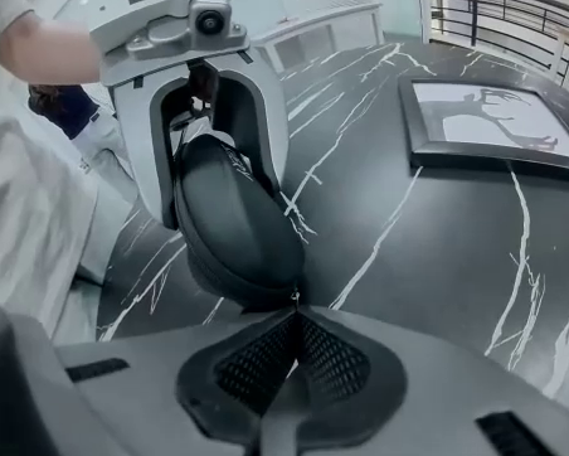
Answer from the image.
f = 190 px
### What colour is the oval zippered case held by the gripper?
The case is black.

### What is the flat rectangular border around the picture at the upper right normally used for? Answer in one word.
Framing

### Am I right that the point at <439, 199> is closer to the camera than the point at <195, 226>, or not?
No.

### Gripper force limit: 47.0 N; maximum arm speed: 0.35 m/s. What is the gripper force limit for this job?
The gripper force limit is 47.0 N.

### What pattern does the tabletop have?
Marble-like with pale veins

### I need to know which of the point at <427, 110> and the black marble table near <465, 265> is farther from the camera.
When the point at <427, 110> and the black marble table near <465, 265> are compared by camera distance, the farther is the point at <427, 110>.

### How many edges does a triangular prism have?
Nine edges

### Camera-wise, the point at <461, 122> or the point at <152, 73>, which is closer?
Of the point at <461, 122> and the point at <152, 73>, the lower depth value goes to the point at <152, 73>.

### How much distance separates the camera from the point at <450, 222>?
From the lens, the point at <450, 222> is about 3.7 inches away.

